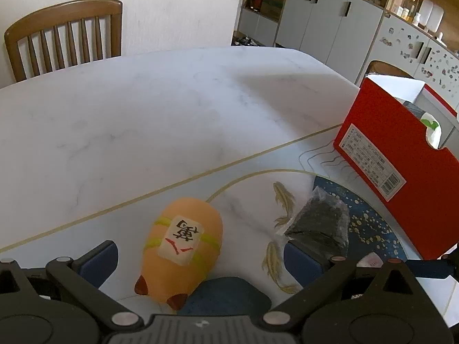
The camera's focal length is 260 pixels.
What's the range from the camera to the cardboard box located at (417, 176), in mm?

203

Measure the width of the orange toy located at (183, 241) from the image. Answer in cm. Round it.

5

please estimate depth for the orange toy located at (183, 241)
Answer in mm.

148

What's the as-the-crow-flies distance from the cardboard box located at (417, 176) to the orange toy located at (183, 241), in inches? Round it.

10

